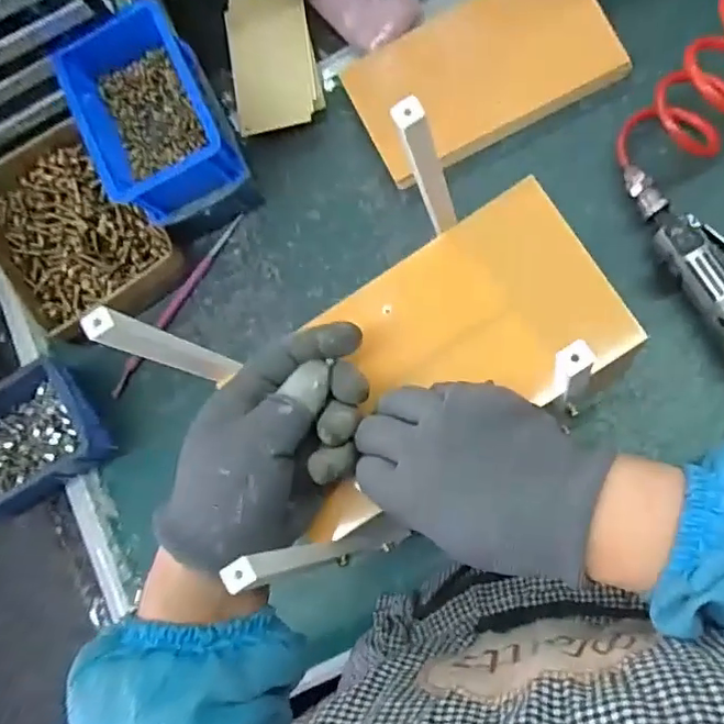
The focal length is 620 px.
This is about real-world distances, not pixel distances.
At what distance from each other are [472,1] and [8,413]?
572 millimetres

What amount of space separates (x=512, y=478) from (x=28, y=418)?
515 millimetres

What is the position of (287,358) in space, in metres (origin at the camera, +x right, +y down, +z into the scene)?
(-0.035, 0.000, 0.346)

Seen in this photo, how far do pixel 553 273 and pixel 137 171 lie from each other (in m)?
0.380

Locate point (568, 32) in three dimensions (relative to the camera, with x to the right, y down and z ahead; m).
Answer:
(0.189, -0.289, 0.555)

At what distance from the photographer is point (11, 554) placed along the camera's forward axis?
627 millimetres

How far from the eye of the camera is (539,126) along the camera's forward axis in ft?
1.862

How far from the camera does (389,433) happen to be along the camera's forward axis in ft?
1.010

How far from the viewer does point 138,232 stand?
621mm

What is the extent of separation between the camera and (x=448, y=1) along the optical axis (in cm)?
61.0

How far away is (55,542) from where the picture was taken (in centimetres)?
62.5

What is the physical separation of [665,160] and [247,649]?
0.500m

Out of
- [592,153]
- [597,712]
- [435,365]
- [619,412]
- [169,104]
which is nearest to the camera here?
[597,712]

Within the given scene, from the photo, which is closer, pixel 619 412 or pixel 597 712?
pixel 597 712

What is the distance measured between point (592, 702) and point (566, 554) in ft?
0.199

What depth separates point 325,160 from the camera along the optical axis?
0.610 metres

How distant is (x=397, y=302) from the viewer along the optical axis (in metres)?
0.377

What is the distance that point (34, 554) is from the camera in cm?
62.6

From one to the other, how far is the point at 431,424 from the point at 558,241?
0.477ft

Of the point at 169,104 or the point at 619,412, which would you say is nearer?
the point at 619,412

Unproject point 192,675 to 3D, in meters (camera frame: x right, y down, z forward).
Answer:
(-0.073, 0.143, 0.286)

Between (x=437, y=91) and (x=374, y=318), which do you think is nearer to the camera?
(x=374, y=318)

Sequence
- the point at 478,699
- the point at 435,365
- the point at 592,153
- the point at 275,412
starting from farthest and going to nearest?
the point at 592,153
the point at 435,365
the point at 275,412
the point at 478,699
